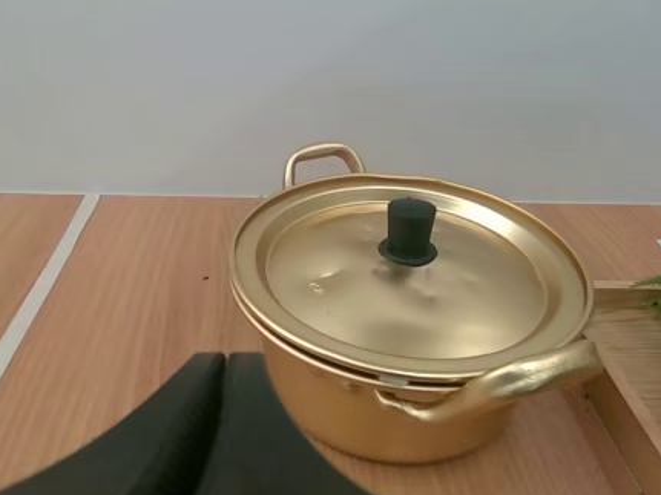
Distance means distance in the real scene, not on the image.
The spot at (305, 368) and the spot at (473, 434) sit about 8.5 cm from each other.
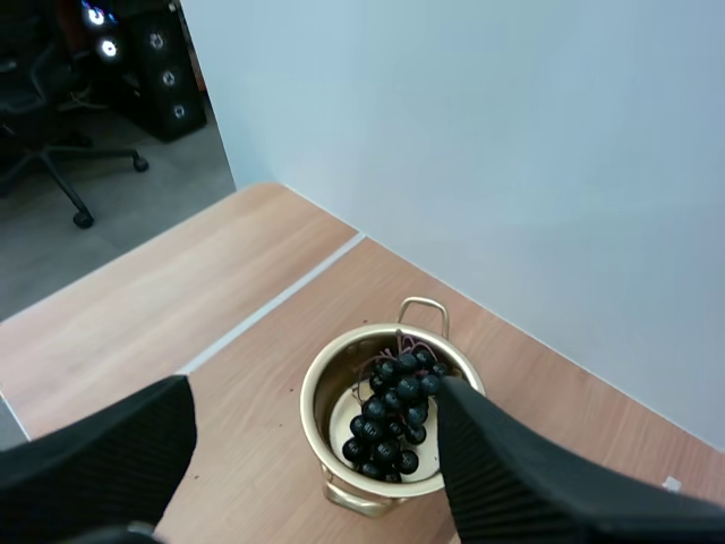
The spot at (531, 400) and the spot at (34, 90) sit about 187.4 cm from each other.
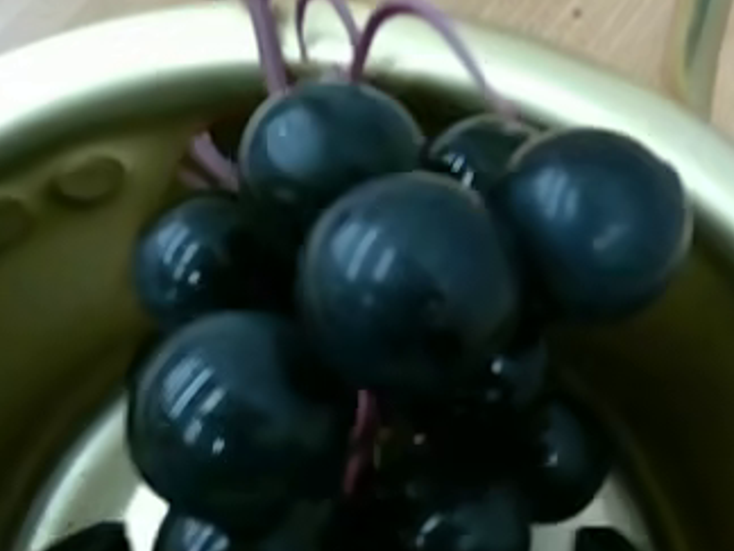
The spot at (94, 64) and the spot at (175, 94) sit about 1.0 cm from each other.
